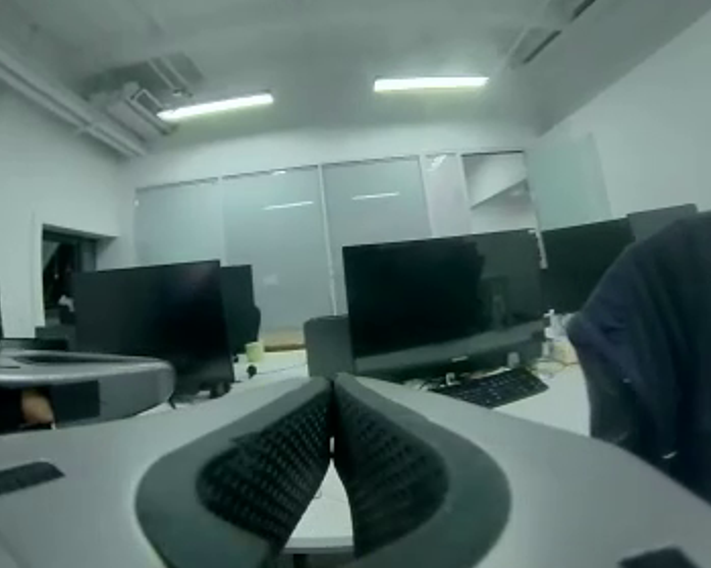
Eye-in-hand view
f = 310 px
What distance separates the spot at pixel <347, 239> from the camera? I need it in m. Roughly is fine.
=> 3.8
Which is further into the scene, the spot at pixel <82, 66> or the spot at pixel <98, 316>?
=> spot at pixel <82, 66>
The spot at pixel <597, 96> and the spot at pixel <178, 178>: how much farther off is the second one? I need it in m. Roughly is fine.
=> 1.1
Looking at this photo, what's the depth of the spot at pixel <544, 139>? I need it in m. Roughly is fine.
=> 3.7
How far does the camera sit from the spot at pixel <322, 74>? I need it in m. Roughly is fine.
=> 3.6
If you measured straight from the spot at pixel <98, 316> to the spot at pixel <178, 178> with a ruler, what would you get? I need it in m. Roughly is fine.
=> 3.5
